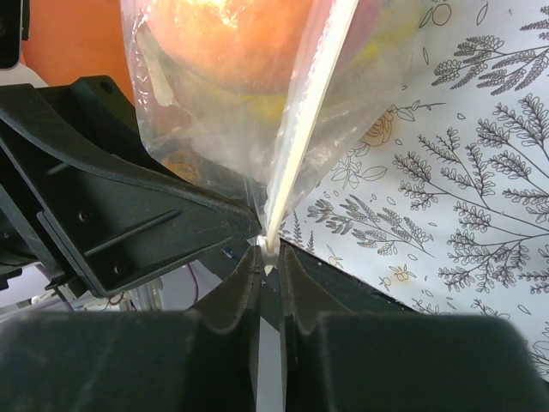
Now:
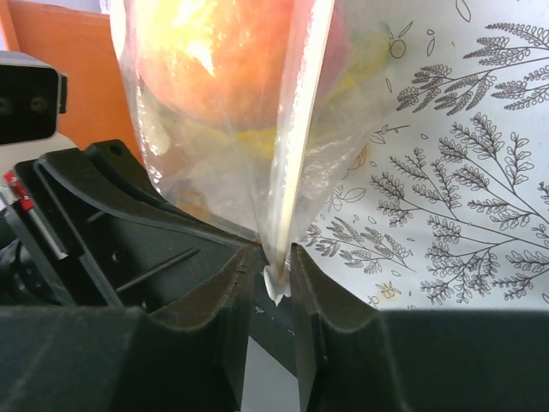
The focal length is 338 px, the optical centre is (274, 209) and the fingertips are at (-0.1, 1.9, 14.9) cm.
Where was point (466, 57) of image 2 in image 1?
[523, 29]
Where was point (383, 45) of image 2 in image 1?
[422, 9]
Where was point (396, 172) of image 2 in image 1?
[424, 152]
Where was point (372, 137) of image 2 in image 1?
[400, 113]
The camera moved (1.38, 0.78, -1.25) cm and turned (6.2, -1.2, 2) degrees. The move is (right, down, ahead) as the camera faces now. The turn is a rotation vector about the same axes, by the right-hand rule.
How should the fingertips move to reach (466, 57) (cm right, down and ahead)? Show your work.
Match in image 1: (523, 29)
Lens distortion: small
Corrected for the turn = (523, 29) rotated by (-6.2, 1.2, -2) degrees = (515, 63)
Parallax in x = 515 - 466 = 49 px
Pixels from centre = 515 - 274 = 241 px
Depth = (focal length × move right - pixels from centre × move ahead) / parallax = (338 × 1.38 - 241 × (-1.25)) / 49 = (466.44 - (-301.25)) / 49 = 767.69 / 49 = 15.7 cm
Right of the camera = (x - centre x) × depth / focal length = (466 - 274) × 15.7 / 338 = 8.9 cm
Down from the camera = (y - centre y) × depth / focal length = (57 - 209) × 15.7 / 338 = -7.1 cm
Offset = (right, down, depth) - fingertips = (8.9, -7.1, 15.7) - (-0.1, 1.9, 14.9) = (9.0, -9.0, 0.8) cm
Would the fingertips close on that exact spot? no
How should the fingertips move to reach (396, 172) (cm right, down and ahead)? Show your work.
Match in image 1: (424, 152)
Lens distortion: small
Corrected for the turn = (424, 152) rotated by (-6.2, 1.2, -2) degrees = (429, 183)
Parallax in x = 429 - 396 = 33 px
Pixels from centre = 429 - 274 = 155 px
Depth = (focal length × move right - pixels from centre × move ahead) / parallax = (338 × 1.38 - 155 × (-1.25)) / 33 = (466.44 - (-193.75)) / 33 = 660.19 / 33 = 20.0 cm
Right of the camera = (x - centre x) × depth / focal length = (396 - 274) × 20.0 / 338 = 7.2 cm
Down from the camera = (y - centre y) × depth / focal length = (172 - 209) × 20.0 / 338 = -2.2 cm
Offset = (right, down, depth) - fingertips = (7.2, -2.2, 20.0) - (-0.1, 1.9, 14.9) = (7.3, -4.1, 5.1) cm
Would the fingertips close on that exact spot? no
